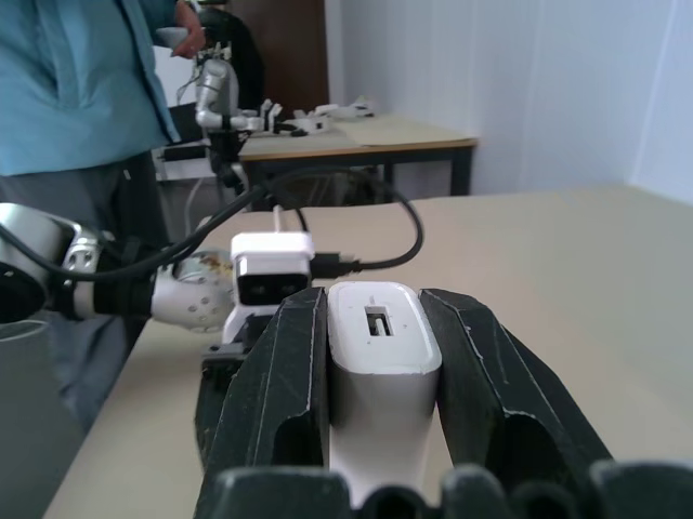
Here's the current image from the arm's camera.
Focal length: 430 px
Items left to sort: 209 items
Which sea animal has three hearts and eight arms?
An octopus
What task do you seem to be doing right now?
Gripping and handling a charger
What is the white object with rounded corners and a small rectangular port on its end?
A USB charger
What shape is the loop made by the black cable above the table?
The cable bends around in a rounded curve.
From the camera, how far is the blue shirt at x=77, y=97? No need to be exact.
31 inches
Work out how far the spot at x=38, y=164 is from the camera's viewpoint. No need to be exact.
30 inches
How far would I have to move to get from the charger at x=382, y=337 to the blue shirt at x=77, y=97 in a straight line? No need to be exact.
36 inches
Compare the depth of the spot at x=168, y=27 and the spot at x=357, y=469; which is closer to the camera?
The spot at x=357, y=469
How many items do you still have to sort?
There are 209 items left to sort.
